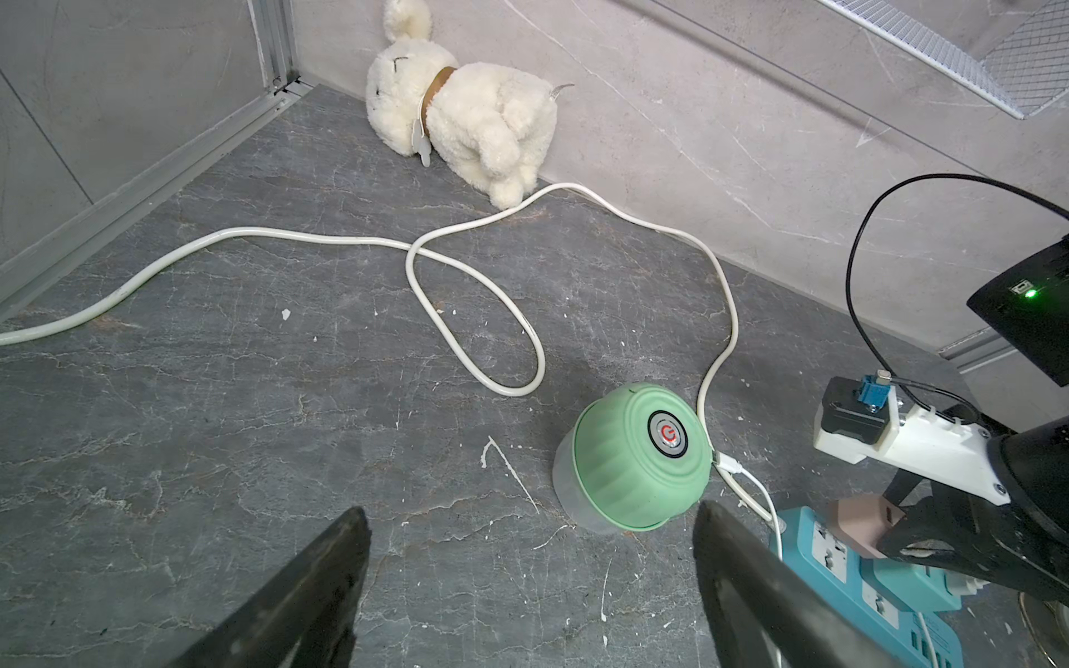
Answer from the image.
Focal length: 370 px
> How long is the mint green grinder at 632,462, measured along its longest visible side (cm)? Digits only.
11.8
> Quick one: the teal power strip at 818,558 or the mint green grinder at 632,462, which is farther out from the camera?
teal power strip
